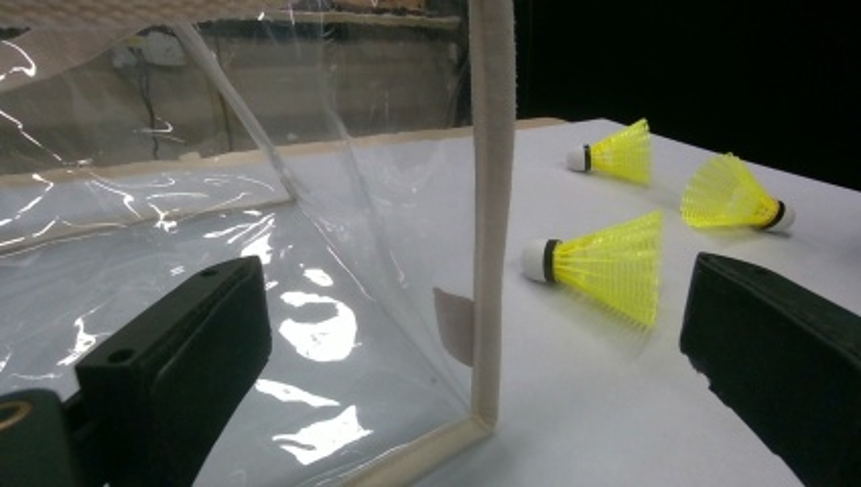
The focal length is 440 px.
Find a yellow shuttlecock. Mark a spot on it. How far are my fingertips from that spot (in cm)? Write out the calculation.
Where the fingertips would meet: at (468, 272), depth ≈ 11.4 cm
Yellow shuttlecock: at (606, 262), depth ≈ 24.0 cm
Ahead = object depth - fingertip depth = 24.0 - 11.4 = 12.6 cm
Right of the fingertips ≈ 8.6 cm
Down from the fingertips ≈ 0.3 cm
Distance = √(ahead² + right² + down²) = √(12.6² + 8.6² + 0.3²) = 15.3 cm
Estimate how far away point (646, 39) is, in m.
0.996
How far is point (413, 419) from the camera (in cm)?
18.2
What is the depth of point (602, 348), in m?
0.233
